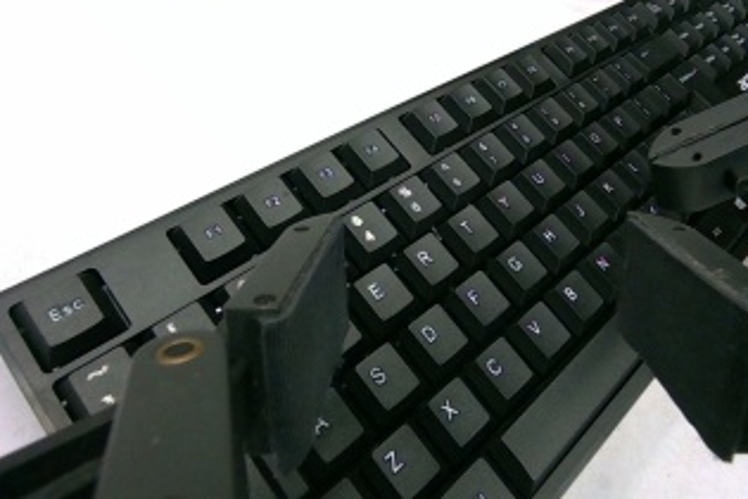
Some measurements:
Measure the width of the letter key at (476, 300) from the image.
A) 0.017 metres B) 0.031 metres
A) 0.017 metres
